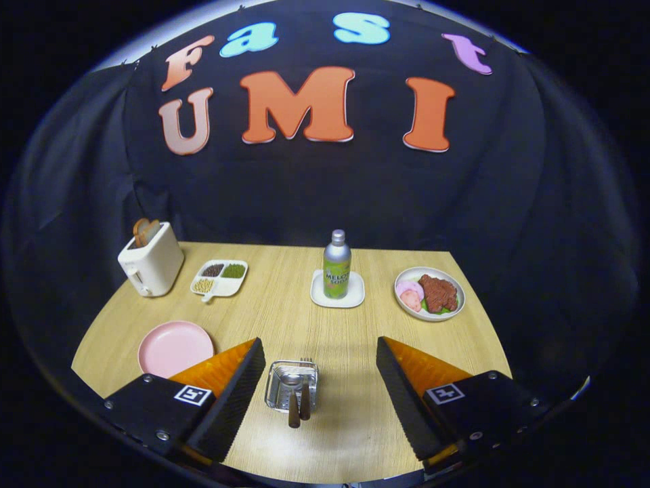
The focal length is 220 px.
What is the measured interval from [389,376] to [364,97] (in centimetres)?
74.1

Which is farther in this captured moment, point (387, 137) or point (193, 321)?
point (387, 137)

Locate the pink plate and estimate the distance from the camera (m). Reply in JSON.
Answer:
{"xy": [175, 347], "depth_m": 0.366}

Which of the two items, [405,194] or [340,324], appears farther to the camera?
[405,194]

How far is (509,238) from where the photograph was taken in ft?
2.364

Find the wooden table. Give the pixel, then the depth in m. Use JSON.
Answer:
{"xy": [350, 338], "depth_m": 0.431}

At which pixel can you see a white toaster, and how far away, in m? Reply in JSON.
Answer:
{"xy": [151, 261], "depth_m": 0.464}

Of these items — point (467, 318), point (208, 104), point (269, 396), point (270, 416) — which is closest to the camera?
point (269, 396)

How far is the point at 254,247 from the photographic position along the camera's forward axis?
0.779 metres

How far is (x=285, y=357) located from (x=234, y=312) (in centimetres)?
19.5

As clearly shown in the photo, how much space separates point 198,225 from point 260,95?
27.08 inches

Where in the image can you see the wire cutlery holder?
[290, 385]

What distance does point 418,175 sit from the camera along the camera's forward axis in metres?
0.660

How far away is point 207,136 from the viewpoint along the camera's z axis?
2.115 feet

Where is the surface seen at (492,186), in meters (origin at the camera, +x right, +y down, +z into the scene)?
(0.623, -0.256, 0.625)

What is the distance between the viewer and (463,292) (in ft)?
1.615

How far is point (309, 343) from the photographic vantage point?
0.420 metres

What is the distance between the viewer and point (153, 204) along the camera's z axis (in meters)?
0.843

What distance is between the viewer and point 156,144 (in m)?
0.663

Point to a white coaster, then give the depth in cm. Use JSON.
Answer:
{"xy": [356, 295], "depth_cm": 54.2}

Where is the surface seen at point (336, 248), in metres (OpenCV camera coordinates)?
(0.025, 0.010, 0.464)

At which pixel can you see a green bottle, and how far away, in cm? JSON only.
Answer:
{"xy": [336, 264], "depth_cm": 46.8}

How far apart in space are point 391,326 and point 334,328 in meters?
0.130
